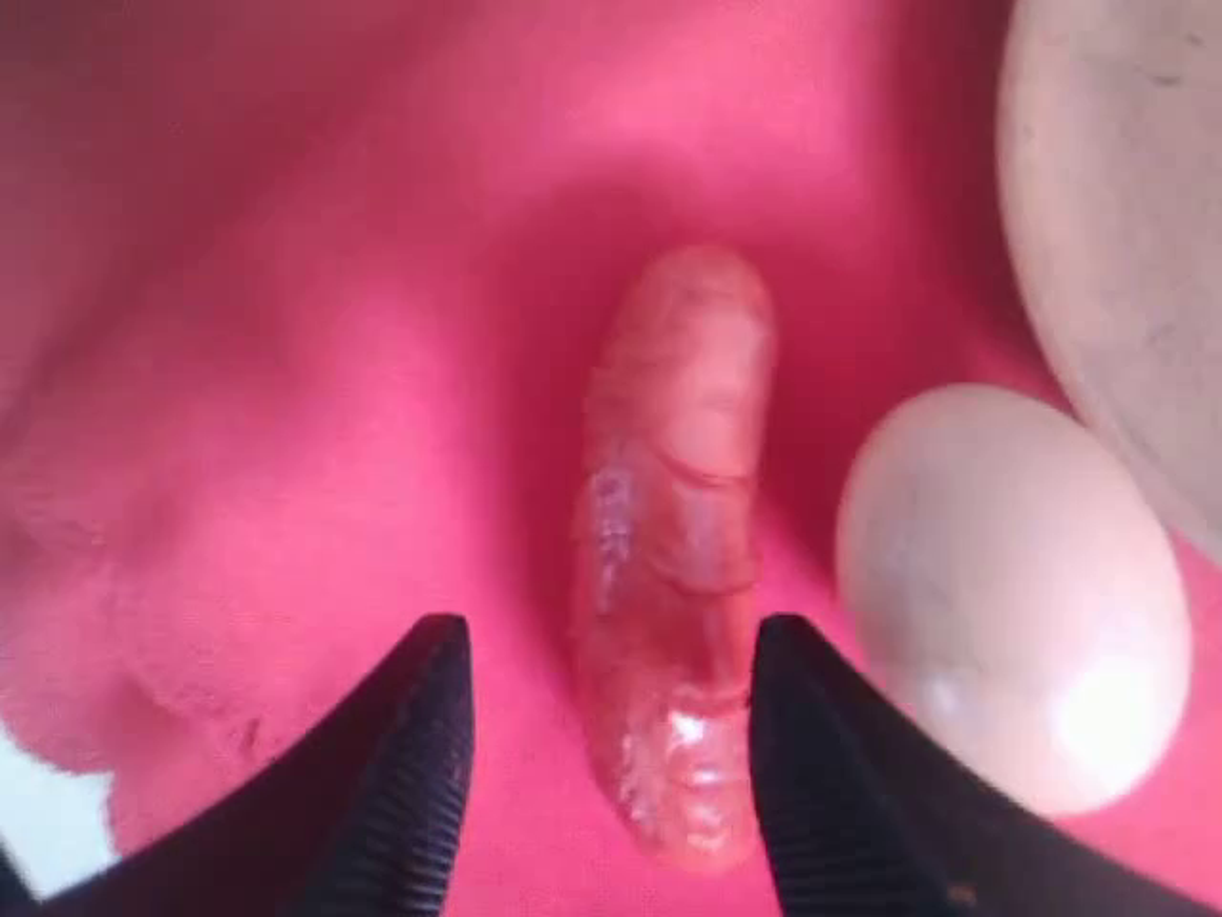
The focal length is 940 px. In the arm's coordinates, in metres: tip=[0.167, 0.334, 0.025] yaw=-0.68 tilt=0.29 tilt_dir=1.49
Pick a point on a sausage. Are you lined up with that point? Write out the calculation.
Sausage: at (671, 478)
Where the gripper would land: (636, 639)
Error right in the image ≈ 0.004 m
Error up in the image ≈ 0.024 m
Image right, in the arm's axes = (cos(yaw), sin(yaw)) = (cos(-0.68), sin(-0.68)) = (0.778, -0.629)
Image up, in the arm's axes = (-sin(yaw), cos(yaw)) = (0.629, 0.778)
Move = error right · image right + error up · image up = 0.004 · (0.778, -0.629) + 0.024 · (0.629, 0.778) = (0.018, 0.016) m
New position = tip + move = (0.167, 0.334) + (0.018, 0.016) = (0.185, 0.350) m
Length of the move = √(0.018² + 0.016²) = 0.024 m
Lined up (within 0.02 m)? 0.024 ≥ 0.02, so no
